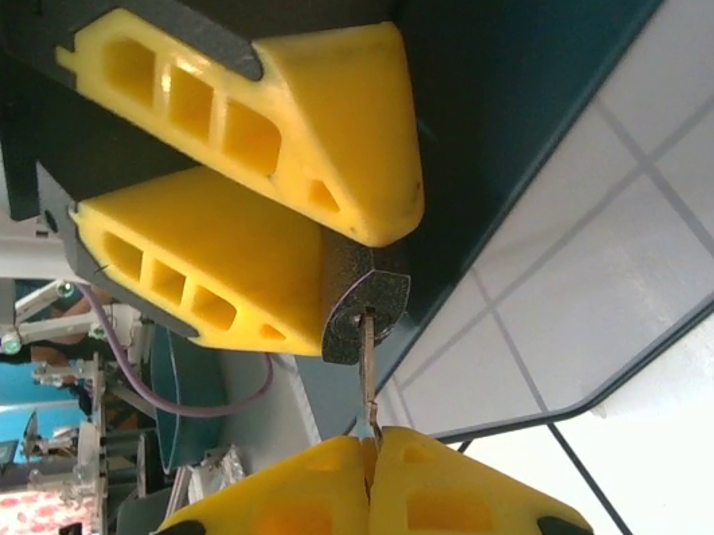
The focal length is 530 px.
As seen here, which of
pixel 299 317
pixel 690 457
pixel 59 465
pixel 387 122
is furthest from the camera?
pixel 59 465

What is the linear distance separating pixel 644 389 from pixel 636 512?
0.048 m

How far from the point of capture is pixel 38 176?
4.79 inches

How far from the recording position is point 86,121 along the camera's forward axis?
12.4 centimetres

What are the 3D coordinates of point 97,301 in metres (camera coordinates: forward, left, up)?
(0.433, 0.214, -0.028)

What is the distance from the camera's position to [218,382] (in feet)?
2.246

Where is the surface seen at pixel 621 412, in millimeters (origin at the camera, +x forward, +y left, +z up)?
(209, -104, -57)

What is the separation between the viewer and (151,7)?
3.05 inches

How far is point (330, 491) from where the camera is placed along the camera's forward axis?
0.071 meters

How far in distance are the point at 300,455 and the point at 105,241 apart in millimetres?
70

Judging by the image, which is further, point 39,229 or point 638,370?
point 39,229

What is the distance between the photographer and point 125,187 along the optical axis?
12.3 centimetres

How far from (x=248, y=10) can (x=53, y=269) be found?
1.274ft

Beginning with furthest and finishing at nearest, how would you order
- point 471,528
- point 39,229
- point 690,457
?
point 39,229
point 690,457
point 471,528

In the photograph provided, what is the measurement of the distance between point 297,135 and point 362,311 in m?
0.037

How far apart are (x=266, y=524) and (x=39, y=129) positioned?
9.9 centimetres

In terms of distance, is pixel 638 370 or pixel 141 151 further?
pixel 638 370

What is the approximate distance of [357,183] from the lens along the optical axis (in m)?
0.086

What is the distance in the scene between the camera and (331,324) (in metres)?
0.106

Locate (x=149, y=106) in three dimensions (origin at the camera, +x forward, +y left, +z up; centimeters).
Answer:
(8.9, 3.5, 2.7)

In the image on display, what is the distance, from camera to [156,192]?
12.5cm

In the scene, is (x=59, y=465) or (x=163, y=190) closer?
(x=163, y=190)

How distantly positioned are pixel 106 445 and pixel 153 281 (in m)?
3.774
